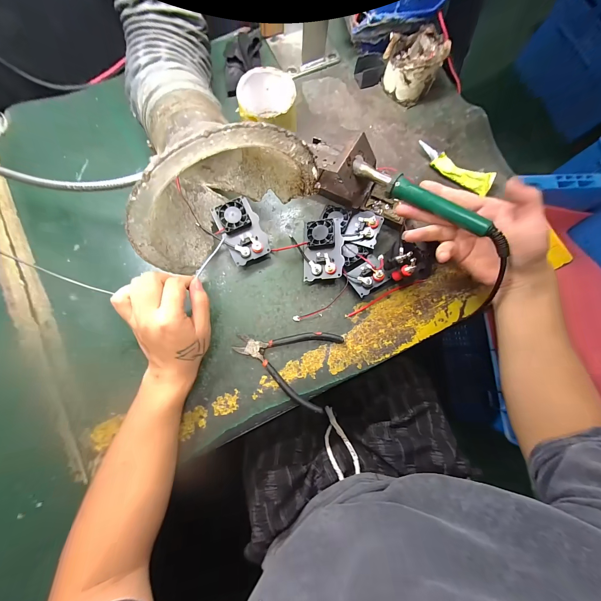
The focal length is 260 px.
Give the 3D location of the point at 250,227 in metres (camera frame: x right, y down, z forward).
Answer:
(-0.072, -0.106, 0.379)

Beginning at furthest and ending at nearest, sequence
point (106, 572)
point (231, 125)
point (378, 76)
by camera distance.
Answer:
point (378, 76) → point (106, 572) → point (231, 125)

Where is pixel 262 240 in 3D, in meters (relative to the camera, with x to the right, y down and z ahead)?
(-0.054, -0.085, 0.375)

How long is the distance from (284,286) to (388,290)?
156mm

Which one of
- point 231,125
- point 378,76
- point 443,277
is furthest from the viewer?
point 378,76

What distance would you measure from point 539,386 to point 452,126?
1.339 feet

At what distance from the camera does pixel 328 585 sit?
10.35 inches

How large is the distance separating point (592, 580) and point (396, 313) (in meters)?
0.28

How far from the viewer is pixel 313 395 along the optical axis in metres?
0.36

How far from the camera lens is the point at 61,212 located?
0.39 metres

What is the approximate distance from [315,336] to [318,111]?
1.243 feet

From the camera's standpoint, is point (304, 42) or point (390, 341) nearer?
point (390, 341)

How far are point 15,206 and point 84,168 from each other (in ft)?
0.37

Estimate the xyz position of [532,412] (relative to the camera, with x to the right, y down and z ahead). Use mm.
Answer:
(292, 141, 329)

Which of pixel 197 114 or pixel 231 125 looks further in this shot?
pixel 197 114

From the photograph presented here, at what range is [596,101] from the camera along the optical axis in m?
1.13

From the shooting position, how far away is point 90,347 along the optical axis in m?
0.35

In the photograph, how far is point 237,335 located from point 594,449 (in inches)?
16.41

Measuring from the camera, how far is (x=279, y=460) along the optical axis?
42.0 centimetres

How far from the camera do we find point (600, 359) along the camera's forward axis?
62.2cm

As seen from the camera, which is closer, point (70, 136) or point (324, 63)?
point (70, 136)

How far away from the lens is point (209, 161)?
0.39m

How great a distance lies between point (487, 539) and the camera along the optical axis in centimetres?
25.4
